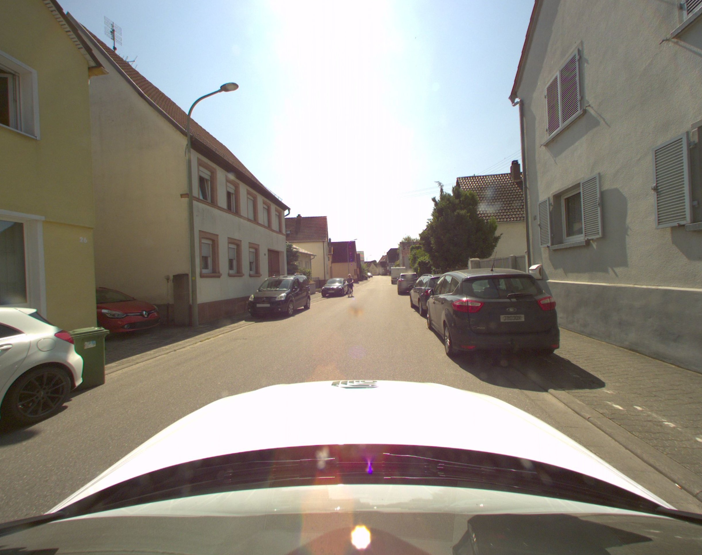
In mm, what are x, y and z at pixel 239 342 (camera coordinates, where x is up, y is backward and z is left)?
(-1652, -7273, 2915)

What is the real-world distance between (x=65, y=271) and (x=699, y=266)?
35.5 ft

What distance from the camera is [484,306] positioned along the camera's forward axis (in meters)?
4.59

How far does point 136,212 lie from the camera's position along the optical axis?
1018cm

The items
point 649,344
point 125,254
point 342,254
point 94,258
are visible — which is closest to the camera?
point 649,344

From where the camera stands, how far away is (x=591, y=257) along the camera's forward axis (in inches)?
222

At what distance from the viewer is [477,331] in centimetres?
463

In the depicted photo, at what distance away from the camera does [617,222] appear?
492 centimetres

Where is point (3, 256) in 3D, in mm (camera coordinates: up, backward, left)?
(385, -5255, 6567)

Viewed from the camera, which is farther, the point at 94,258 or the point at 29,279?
the point at 94,258

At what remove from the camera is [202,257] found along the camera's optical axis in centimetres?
1078

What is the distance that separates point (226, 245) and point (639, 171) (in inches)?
501

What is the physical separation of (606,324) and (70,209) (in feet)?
36.3

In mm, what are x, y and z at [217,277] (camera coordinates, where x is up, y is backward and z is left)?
(21, -11365, 5469)

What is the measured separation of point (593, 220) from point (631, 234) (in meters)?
0.87

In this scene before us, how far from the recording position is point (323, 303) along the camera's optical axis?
1775 cm

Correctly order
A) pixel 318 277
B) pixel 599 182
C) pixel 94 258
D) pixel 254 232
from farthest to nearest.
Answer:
1. pixel 318 277
2. pixel 254 232
3. pixel 94 258
4. pixel 599 182

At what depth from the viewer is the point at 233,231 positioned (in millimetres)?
12880

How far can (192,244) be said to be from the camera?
378 inches

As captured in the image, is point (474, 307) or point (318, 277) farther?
point (318, 277)

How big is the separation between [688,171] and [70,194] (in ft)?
35.3

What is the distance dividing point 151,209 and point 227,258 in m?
3.21

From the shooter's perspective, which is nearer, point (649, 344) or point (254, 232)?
point (649, 344)
